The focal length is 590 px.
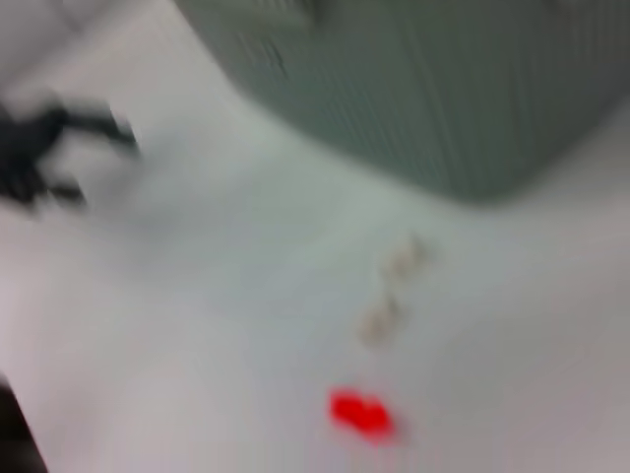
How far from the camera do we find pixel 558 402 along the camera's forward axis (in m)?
0.31

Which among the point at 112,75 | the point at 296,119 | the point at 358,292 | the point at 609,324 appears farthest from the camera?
the point at 112,75

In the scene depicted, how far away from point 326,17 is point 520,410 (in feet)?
0.75

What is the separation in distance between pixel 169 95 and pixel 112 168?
0.11m

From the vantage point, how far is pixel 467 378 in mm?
334

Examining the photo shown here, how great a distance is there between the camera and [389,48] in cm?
30.0

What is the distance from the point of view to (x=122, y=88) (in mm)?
686

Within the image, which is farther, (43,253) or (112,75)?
(112,75)

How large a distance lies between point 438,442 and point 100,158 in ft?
1.49

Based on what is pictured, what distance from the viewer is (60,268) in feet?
1.73

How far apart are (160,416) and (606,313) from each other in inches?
11.00

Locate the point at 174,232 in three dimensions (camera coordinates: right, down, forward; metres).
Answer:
(-0.122, -0.005, 0.499)

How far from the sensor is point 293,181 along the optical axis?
482 mm

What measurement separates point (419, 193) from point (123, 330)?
0.799 feet

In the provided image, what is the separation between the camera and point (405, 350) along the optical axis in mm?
358

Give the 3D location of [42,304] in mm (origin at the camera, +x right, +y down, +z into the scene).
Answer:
(-234, 56, 507)

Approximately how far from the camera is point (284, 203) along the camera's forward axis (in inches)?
18.50

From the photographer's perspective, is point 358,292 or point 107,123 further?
point 107,123

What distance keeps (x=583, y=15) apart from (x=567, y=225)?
125mm

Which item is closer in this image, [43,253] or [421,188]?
[421,188]

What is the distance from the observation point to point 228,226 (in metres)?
0.48

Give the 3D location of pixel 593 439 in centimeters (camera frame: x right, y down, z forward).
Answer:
(13.3, 9.8, 29.4)

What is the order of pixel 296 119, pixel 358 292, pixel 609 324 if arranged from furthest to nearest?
pixel 296 119, pixel 358 292, pixel 609 324
